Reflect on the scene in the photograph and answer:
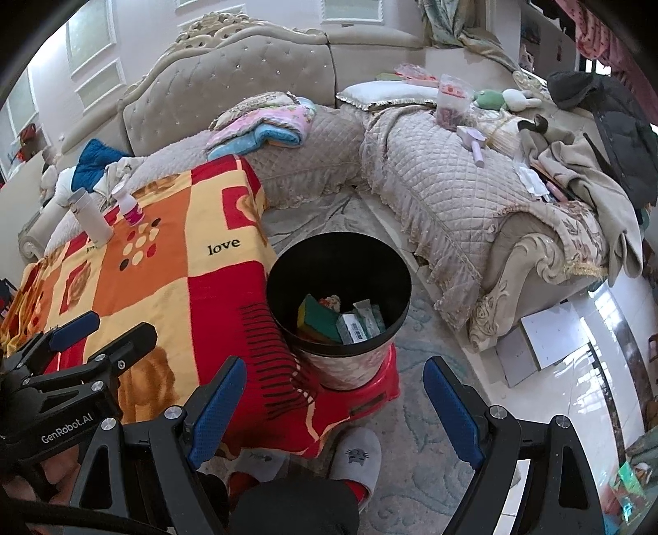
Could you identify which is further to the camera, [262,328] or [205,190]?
[205,190]

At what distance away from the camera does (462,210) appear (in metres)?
0.615

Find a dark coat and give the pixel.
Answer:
[617, 124]

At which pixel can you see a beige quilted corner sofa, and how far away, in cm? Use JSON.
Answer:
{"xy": [452, 185], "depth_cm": 64.7}

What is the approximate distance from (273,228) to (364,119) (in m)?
0.752

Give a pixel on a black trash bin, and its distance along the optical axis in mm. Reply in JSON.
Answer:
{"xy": [287, 268], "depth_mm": 392}

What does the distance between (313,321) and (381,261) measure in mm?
150

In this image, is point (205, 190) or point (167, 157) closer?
point (205, 190)

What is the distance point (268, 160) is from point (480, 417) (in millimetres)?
1201

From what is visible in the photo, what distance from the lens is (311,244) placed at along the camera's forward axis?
0.402m

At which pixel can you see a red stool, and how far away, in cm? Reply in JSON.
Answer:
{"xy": [370, 391], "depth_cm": 49.2}

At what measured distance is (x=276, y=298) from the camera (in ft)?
1.208

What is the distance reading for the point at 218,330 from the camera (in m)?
0.288

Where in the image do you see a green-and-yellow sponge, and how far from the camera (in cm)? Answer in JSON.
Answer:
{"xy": [318, 319], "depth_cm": 43.3}

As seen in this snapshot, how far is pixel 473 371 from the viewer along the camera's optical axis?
69.6 centimetres

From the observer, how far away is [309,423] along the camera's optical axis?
1.004 ft

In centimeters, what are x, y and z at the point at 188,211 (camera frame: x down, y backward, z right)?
(-16.9, -45.2, -29.7)

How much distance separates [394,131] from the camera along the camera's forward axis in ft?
3.040

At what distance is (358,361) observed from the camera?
0.330m

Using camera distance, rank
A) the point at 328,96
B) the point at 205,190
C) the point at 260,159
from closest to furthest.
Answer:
1. the point at 205,190
2. the point at 260,159
3. the point at 328,96

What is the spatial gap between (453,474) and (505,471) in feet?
2.381

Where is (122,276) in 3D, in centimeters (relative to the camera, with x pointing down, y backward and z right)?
(-3.1, -36.9, -40.3)
